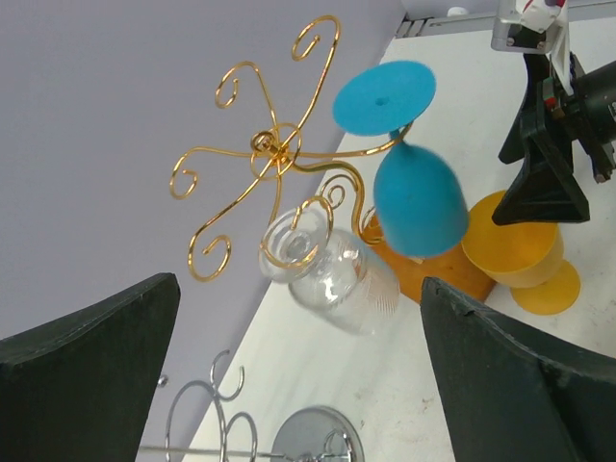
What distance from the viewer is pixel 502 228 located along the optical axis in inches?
15.81

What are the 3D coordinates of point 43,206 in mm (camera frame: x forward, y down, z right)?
(493, -29, -313)

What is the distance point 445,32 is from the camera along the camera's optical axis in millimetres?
772

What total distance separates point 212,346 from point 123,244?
25.1 cm

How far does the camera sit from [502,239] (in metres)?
0.398

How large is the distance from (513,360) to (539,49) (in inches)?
11.20

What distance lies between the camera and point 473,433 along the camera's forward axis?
0.098 meters

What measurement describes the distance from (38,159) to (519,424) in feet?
1.783

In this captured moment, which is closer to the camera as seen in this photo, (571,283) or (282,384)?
(571,283)

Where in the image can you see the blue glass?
[417, 197]

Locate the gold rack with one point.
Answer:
(268, 144)

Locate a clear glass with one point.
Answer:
(330,274)

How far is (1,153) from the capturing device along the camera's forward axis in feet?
1.482

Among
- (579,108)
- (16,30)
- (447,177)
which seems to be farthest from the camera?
(16,30)

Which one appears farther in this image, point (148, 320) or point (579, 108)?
point (579, 108)

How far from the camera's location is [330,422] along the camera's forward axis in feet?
1.867

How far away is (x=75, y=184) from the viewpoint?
1.675 feet

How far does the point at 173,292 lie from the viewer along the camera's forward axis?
0.475ft

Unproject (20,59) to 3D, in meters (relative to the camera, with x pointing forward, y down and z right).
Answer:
(0.443, -0.182, -0.305)

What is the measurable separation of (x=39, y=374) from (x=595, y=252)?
21.50 inches
